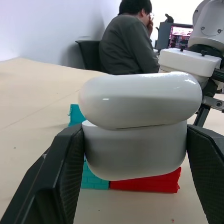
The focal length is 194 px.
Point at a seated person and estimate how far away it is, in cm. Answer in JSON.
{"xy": [127, 46], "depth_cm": 98.6}
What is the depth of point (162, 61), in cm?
19.5
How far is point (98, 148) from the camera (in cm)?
8.8
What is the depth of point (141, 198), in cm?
20.0
